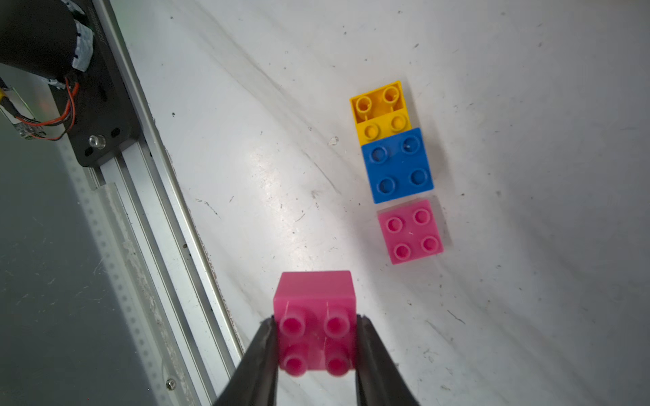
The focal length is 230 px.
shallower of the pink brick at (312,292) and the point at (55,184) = pink brick at (312,292)
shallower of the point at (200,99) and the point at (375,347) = point at (375,347)
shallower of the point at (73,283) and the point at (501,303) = point at (501,303)
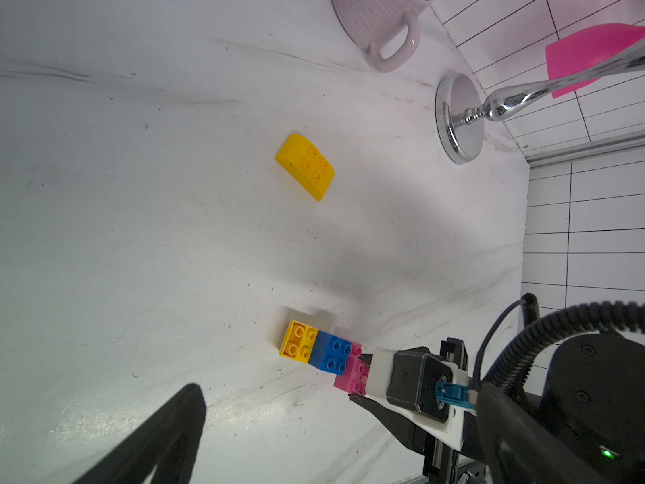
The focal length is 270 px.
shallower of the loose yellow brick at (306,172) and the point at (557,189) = loose yellow brick at (306,172)
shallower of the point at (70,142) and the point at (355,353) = point at (70,142)
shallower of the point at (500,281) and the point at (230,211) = point at (230,211)
